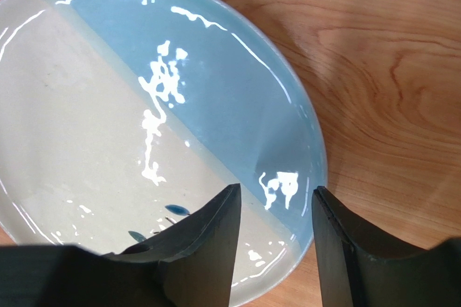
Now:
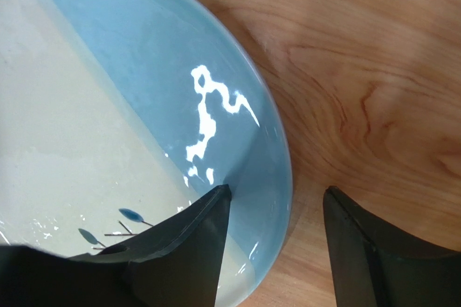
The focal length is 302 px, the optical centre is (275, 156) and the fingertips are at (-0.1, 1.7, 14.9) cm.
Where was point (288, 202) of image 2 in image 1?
[323, 178]
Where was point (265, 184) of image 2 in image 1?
[301, 163]
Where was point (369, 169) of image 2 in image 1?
[405, 136]
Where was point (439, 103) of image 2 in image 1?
out of view
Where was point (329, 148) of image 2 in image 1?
[364, 120]
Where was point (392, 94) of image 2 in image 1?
[420, 60]
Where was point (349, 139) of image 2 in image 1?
[382, 108]
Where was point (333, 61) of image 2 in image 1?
[359, 37]
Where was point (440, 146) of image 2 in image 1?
out of view
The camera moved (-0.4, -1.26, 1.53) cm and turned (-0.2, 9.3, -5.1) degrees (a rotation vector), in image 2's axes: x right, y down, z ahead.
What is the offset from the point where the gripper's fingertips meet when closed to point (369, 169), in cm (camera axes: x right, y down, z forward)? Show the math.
In image 1: (405, 136)
Lens distortion: small
Without the rotation = (405, 136) rotated by (0.2, -9.3, 5.1) degrees = (352, 145)
Shift in y = 145 - 169 = -24 px
Pixels from centre = 145 - 156 = -11 px
Depth = (focal length · move down - pixels from centre · move ahead) / shift = (302 · (-1.26) - (-11) · 1.53) / (-24) = (-380.52 - (-16.83)) / (-24) = -363.69 / (-24) = 15.2 cm
Right of the camera = (x - centre x) · depth / focal length = (369 - 275) · 15.2 / 302 = 4.7 cm
Down from the camera = (y - centre y) · depth / focal length = (169 - 156) · 15.2 / 302 = 0.7 cm
From the fingertips = (right, down, depth) - fingertips = (4.7, 0.7, 15.2) - (-0.1, 1.7, 14.9) = (4.8, -1.0, 0.3) cm
Between the fingers? maybe
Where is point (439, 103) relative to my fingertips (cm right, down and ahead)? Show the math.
In image 1: out of view, so can't triangulate
Estimated depth ≈ 13.0 cm
Right of the camera = (x - centre x) · depth / focal length = (439 - 275) · 13.0 / 302 = 7.1 cm
Down from the camera = (y - centre y) · depth / focal length = (103 - 156) · 13.0 / 302 = -2.3 cm
From the fingertips = (right, down, depth) - fingertips = (7.1, -2.3, 13.0) - (-0.1, 1.7, 14.9) = (7.2, -4.0, -1.9) cm
Between the fingers? no
